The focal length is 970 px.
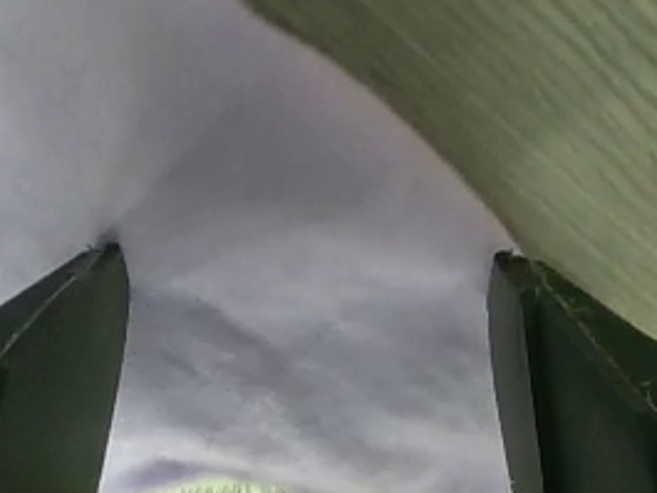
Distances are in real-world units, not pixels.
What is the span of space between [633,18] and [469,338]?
64mm

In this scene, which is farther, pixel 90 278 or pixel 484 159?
pixel 484 159

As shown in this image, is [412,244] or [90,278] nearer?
[90,278]

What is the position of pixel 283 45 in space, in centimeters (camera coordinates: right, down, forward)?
(-0.7, -3.1, 14.5)

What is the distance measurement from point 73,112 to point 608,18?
8.4 centimetres

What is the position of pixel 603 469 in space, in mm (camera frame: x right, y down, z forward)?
(28, 22, 99)

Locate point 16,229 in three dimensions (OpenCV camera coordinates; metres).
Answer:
(-0.049, -0.003, 0.154)

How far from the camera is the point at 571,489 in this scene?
0.114 m

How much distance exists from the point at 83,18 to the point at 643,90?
9.1 centimetres

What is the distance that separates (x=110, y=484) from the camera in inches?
7.28

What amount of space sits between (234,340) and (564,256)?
0.207 ft

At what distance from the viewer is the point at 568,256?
182 mm

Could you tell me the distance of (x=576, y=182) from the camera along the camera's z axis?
171 millimetres

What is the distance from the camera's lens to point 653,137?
0.549ft

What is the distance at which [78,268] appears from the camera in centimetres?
13.5

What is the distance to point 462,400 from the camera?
18.7cm

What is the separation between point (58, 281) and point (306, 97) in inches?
1.88

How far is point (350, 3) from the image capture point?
143 millimetres

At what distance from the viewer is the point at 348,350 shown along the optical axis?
174mm

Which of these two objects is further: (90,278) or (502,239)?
(502,239)
